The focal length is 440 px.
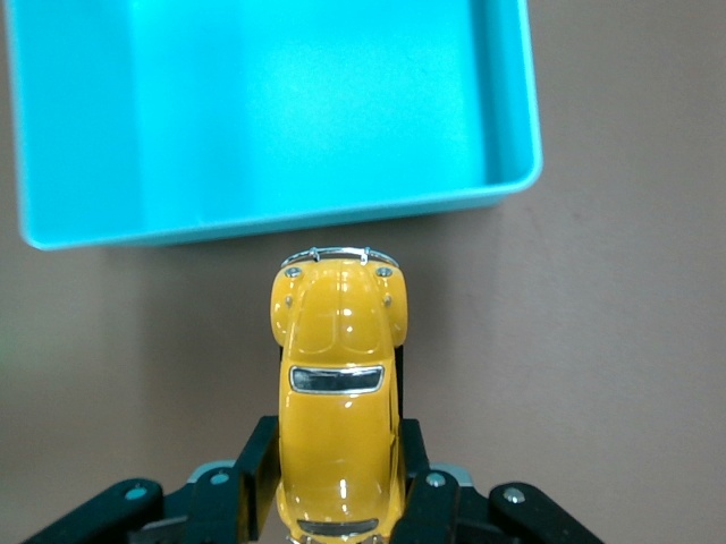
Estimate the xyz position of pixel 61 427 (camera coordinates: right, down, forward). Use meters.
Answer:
(-0.285, 0.142, 0.408)

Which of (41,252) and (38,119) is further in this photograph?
(41,252)

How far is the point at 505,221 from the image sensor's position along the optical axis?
0.32 metres

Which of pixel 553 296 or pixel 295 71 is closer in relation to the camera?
pixel 553 296

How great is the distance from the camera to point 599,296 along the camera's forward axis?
0.30 metres

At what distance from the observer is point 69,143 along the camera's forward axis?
31.5cm

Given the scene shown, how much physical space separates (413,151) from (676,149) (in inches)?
7.01

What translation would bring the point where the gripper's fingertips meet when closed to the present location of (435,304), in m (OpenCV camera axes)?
(0.062, -0.042, 0.166)

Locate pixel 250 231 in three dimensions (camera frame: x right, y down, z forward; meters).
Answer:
(-0.083, -0.032, 0.313)

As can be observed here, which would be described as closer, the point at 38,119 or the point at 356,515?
the point at 356,515

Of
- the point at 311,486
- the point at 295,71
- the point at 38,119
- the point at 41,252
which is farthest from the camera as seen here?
the point at 41,252

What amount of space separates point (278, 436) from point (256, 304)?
22.0cm

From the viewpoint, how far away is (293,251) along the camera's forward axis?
1.157ft

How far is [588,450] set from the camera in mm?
308

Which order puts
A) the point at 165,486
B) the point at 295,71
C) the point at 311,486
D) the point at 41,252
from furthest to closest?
the point at 41,252
the point at 165,486
the point at 295,71
the point at 311,486

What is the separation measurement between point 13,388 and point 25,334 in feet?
0.18

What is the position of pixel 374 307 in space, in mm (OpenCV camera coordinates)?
(3, 10, 139)

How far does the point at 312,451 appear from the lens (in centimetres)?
13.2

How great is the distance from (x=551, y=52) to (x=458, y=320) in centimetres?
20.3

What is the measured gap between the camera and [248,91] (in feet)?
1.17

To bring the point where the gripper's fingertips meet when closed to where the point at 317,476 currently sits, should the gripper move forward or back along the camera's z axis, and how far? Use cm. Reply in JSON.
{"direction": "back", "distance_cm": 3.3}

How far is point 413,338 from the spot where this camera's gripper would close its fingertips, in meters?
0.18

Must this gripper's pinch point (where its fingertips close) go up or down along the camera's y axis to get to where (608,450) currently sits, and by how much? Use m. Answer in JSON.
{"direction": "down", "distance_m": 0.059}

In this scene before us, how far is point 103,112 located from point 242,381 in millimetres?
242

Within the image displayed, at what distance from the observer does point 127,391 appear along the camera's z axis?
1.286ft

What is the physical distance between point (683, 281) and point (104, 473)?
497 mm

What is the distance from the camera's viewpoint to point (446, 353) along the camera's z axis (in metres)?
0.33
